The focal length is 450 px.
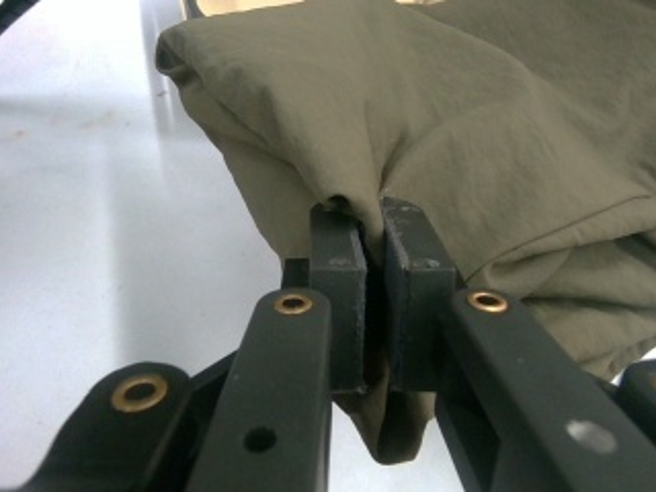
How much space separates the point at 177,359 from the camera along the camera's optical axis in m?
0.238

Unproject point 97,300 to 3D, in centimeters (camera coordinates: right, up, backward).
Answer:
(-12.7, -3.0, -24.6)

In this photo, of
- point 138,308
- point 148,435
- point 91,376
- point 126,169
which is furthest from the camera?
point 126,169

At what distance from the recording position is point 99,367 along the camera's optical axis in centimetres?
22.9

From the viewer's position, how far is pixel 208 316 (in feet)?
0.832

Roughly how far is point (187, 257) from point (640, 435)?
25.2 cm

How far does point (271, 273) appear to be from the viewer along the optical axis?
275mm

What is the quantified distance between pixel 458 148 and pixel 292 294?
9.0 cm

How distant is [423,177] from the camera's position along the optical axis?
0.135m

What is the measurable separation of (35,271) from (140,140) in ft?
0.363

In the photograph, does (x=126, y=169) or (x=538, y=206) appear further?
(x=126, y=169)

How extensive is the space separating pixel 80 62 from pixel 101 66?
0.049 feet

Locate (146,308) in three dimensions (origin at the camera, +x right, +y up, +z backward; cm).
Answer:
(-10.1, -3.5, -24.9)

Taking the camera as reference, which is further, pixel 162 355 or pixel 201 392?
pixel 162 355

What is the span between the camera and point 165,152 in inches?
12.05

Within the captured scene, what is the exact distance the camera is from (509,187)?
0.142 metres

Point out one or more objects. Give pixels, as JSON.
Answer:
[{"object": "garment", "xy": [470, 132]}]

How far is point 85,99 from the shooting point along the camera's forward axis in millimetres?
316
